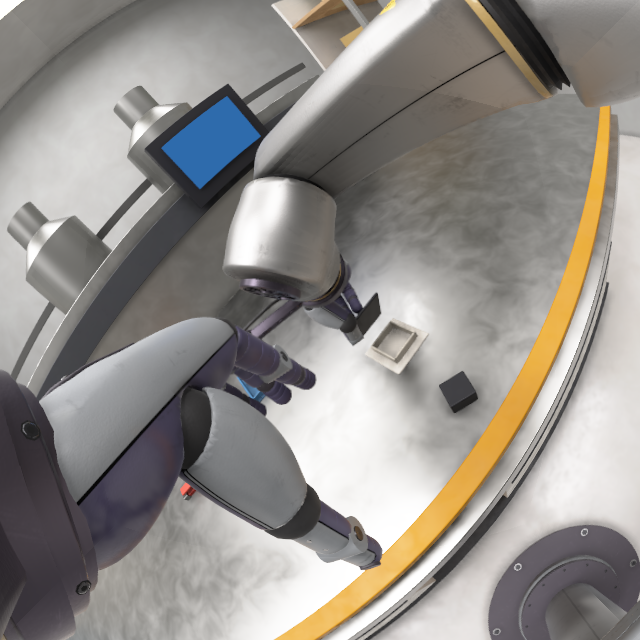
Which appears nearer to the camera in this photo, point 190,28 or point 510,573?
point 510,573

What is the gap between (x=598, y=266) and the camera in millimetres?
309

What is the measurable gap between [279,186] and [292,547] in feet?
1.312

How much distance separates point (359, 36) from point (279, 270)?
0.134 m

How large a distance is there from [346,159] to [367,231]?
512 mm

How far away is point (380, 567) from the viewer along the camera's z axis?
23.1 centimetres

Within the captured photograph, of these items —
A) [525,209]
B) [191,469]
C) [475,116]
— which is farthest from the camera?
[525,209]

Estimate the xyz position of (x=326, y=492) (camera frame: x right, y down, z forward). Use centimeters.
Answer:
(0.8, 21.9, 34.1)

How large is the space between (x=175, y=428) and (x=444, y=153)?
87.0 centimetres

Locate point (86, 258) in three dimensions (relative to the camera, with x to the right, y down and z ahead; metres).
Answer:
(-0.657, -0.173, 0.661)

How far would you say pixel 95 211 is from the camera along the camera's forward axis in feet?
6.951

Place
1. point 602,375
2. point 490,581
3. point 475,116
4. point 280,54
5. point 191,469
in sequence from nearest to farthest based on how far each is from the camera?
1. point 191,469
2. point 475,116
3. point 490,581
4. point 602,375
5. point 280,54

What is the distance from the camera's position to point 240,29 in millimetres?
2120

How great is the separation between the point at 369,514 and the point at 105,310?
2.467ft

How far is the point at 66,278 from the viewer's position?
623mm

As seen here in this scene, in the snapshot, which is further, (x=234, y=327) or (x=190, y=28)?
(x=190, y=28)

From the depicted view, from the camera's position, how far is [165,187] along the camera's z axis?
766 millimetres

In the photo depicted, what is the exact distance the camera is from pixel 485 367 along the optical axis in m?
0.324

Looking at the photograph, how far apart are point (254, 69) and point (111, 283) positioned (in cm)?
314.7

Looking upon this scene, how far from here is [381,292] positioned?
50.9cm

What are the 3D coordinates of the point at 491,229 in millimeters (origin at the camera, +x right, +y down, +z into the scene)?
(292, -154, 442)

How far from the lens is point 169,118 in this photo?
2.111ft
